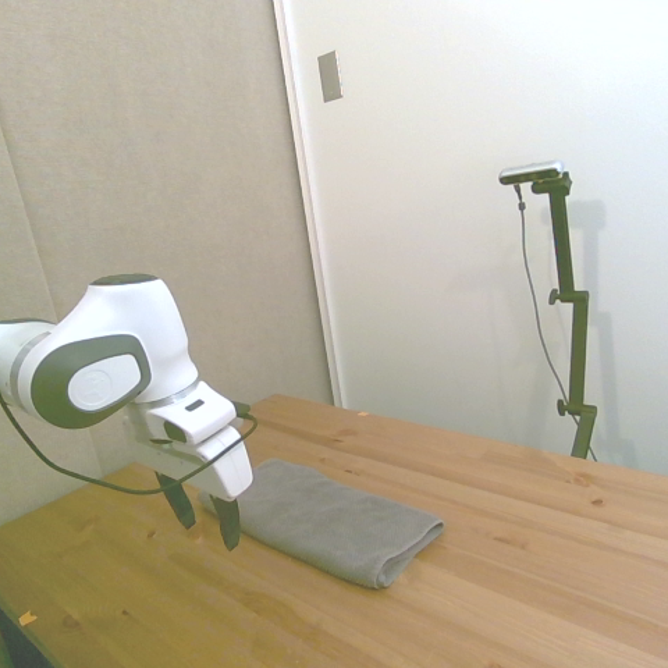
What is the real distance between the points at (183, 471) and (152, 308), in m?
0.204
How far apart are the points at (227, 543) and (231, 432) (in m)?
0.159
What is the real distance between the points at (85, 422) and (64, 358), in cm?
6.6
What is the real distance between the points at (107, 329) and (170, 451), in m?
0.182
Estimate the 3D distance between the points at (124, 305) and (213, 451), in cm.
17.8
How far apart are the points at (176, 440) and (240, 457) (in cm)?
7.3
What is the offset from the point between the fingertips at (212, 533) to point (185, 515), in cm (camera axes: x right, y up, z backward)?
-3.8, 1.9, -1.4
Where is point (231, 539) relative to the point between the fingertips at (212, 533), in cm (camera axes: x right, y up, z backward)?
3.4, 0.7, 3.8
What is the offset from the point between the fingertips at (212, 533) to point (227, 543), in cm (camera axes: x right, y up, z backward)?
3.0, 0.3, 4.2
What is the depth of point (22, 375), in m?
0.518
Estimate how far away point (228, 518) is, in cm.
66.3
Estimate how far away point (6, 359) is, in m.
0.548
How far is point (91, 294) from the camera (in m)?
0.563
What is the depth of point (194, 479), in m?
0.643
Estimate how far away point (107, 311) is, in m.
0.551
